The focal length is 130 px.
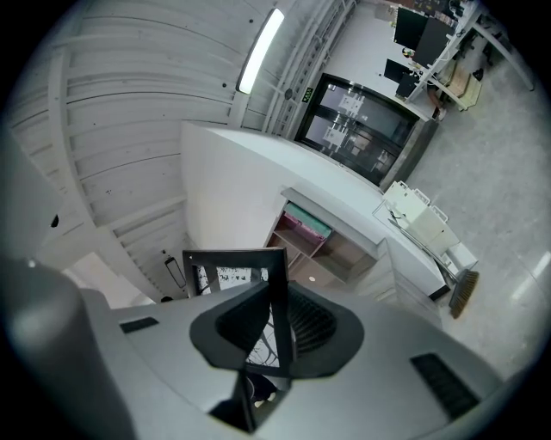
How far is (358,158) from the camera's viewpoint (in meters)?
2.561

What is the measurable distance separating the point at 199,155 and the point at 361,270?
1634mm

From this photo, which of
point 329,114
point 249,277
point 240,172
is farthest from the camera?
point 329,114

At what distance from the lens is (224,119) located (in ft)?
4.956

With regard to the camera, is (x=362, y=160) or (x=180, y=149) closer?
(x=180, y=149)

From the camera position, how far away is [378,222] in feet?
2.053

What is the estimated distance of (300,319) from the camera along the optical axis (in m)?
0.087

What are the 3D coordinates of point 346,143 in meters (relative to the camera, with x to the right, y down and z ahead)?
(1.570, -1.766, 2.555)

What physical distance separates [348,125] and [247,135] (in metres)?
2.530

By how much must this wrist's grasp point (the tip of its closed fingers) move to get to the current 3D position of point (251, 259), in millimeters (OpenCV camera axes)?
(-16, -17, 3)

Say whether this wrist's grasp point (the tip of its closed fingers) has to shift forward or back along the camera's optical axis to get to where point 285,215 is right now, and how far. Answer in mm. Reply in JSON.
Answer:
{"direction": "forward", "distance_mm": 557}

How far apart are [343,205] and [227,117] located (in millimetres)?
1995

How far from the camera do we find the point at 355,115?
2173 mm

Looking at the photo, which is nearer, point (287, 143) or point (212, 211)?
point (212, 211)

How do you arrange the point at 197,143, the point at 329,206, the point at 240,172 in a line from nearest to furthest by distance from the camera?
the point at 329,206
the point at 240,172
the point at 197,143

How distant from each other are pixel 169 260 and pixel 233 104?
2.588 meters

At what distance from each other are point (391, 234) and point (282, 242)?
712 mm

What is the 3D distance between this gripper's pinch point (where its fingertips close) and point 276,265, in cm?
1.5

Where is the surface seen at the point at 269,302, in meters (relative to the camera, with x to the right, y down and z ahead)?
(-0.008, 0.075, 0.106)

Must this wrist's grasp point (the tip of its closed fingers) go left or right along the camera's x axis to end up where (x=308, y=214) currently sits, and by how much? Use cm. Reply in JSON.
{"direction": "right", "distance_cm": 15.3}

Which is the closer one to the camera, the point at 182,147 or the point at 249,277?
the point at 249,277

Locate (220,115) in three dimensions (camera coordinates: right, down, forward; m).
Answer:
(-0.804, -1.447, 1.436)

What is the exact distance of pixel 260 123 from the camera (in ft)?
6.814

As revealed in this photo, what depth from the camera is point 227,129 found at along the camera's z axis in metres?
1.242

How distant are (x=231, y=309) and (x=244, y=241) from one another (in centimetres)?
123.4

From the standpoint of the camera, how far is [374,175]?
252.5 cm

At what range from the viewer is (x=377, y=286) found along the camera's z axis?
411 mm
